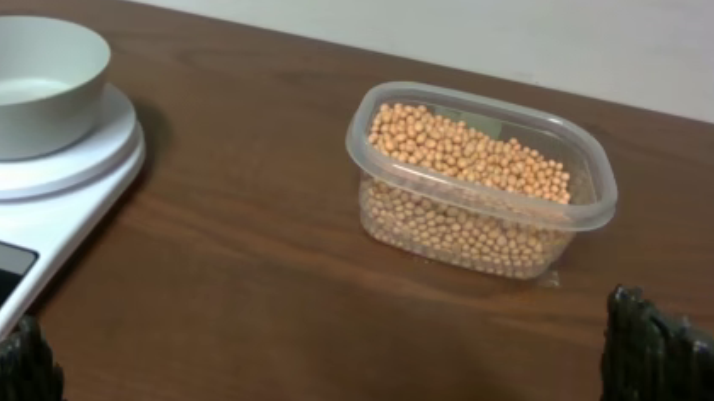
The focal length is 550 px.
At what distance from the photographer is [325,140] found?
45.6 cm

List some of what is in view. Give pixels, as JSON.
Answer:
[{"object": "clear plastic tub", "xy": [590, 204]}, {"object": "tan beans", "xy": [464, 170]}]

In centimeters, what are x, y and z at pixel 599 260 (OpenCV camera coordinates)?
(16.7, 4.1, 39.9)

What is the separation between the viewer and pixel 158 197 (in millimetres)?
365

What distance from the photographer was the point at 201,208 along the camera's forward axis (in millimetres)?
365

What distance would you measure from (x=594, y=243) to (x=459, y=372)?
0.556ft

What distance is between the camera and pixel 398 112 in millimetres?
373

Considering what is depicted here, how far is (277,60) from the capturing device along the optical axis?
0.558m

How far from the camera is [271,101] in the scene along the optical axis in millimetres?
491

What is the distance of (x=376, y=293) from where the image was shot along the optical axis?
13.24 inches

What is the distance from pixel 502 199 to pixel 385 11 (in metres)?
0.350

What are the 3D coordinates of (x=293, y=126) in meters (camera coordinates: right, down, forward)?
(-0.055, -0.063, 0.464)

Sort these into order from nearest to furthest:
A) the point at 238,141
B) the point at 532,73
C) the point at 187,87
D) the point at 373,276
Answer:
the point at 373,276, the point at 238,141, the point at 187,87, the point at 532,73

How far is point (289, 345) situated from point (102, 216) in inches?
5.84

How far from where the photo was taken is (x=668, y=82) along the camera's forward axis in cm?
59.4

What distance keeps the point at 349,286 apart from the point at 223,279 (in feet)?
0.245

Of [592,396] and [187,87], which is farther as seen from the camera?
[187,87]

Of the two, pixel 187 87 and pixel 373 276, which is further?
pixel 187 87
